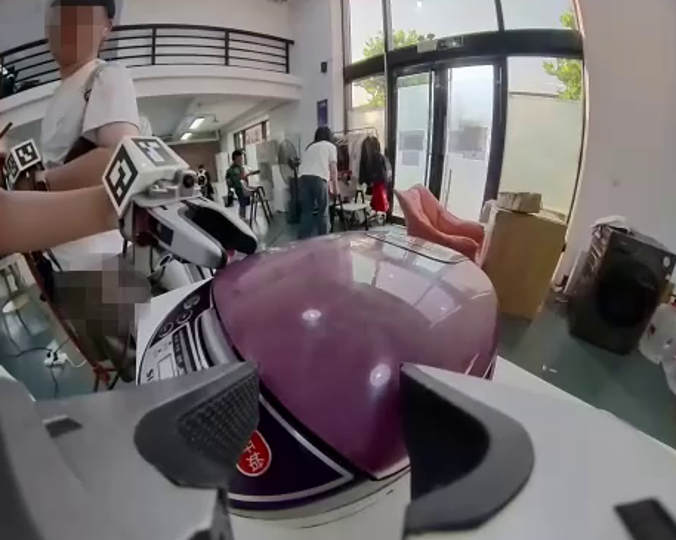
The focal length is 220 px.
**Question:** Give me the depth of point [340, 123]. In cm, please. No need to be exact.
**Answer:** 359 cm

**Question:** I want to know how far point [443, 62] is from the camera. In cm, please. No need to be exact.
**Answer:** 211 cm

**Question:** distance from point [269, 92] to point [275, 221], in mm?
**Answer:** 2526 mm

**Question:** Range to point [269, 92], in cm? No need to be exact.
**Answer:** 342 cm

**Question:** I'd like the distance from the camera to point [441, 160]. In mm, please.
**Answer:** 2753 mm

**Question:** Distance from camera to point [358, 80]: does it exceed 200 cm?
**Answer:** yep

